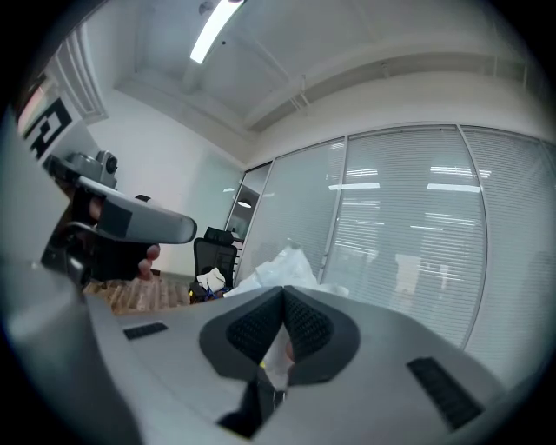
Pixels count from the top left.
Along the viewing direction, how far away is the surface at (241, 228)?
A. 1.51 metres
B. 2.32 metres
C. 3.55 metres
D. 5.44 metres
B
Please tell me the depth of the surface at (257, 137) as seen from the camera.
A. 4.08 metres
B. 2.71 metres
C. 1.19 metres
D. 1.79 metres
B
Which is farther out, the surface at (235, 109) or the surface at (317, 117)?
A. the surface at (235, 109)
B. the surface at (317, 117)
A
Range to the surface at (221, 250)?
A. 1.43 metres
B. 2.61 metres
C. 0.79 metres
A
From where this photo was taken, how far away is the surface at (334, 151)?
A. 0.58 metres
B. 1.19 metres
B
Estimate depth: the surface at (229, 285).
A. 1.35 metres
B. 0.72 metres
A
